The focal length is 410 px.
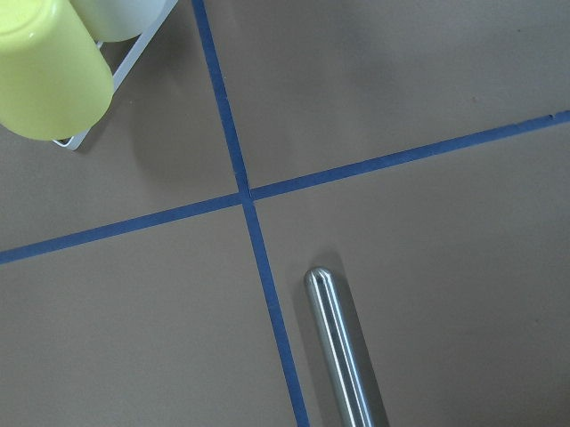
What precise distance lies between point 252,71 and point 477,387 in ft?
1.044

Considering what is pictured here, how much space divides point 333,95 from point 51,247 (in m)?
0.264

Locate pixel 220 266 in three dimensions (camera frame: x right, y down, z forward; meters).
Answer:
(-0.053, 0.041, 0.339)

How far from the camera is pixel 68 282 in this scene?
0.337 meters

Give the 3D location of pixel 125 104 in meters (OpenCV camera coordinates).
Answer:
(-0.133, -0.093, 0.344)

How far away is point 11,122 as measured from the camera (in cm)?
23.6

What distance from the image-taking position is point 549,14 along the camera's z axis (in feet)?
1.149

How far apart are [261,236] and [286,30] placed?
0.174 m

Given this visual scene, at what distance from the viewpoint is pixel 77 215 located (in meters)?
0.340

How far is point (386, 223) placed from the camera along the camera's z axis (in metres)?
0.341

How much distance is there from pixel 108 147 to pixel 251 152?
119mm

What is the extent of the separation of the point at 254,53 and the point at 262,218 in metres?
0.138

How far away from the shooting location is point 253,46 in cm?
34.7

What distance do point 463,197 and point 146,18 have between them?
0.894 ft

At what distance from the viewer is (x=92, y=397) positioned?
332mm

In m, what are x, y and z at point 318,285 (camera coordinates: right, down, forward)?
(0.026, 0.055, 0.330)

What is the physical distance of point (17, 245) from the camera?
0.338m

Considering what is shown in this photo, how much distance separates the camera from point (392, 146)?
0.344 metres
